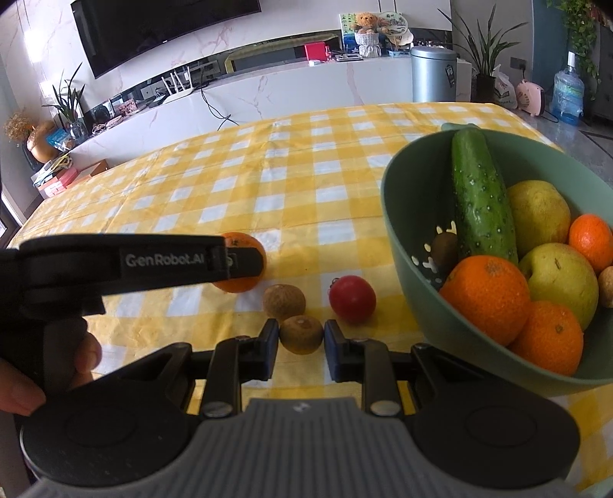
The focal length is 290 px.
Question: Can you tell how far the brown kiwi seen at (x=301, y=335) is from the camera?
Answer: 13.1 centimetres.

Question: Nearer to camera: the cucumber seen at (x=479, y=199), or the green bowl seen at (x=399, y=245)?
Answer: The green bowl.

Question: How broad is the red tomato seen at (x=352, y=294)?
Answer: 2.9 centimetres.

